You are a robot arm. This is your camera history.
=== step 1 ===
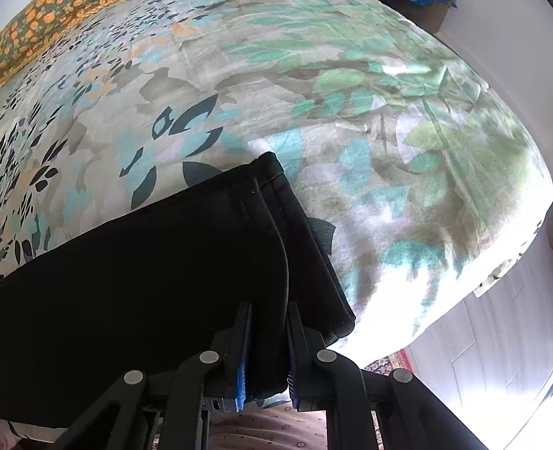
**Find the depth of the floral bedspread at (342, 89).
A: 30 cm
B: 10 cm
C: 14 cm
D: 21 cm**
D

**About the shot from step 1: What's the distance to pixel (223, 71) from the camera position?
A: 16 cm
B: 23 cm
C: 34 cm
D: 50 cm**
B

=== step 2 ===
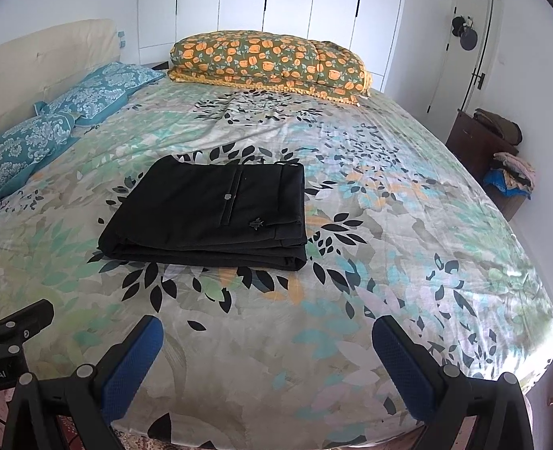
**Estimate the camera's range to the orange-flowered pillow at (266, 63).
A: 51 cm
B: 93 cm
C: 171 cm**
B

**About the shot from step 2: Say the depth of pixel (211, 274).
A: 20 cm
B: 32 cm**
B

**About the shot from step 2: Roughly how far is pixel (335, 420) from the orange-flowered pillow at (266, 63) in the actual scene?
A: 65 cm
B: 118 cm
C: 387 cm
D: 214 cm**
B

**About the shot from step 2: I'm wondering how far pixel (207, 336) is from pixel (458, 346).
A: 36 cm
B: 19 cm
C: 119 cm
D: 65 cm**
A

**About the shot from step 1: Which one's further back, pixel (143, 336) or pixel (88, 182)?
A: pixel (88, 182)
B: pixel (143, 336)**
A

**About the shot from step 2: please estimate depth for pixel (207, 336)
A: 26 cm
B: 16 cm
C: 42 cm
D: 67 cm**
A

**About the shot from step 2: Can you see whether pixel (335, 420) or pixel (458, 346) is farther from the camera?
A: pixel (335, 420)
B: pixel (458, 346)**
B

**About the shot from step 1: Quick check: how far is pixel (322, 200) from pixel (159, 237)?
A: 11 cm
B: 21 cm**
A

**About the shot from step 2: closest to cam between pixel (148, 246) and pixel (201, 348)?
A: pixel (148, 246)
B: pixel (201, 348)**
B

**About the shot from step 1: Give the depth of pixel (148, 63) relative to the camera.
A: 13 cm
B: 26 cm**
B

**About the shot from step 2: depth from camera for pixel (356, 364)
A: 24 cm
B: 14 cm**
A

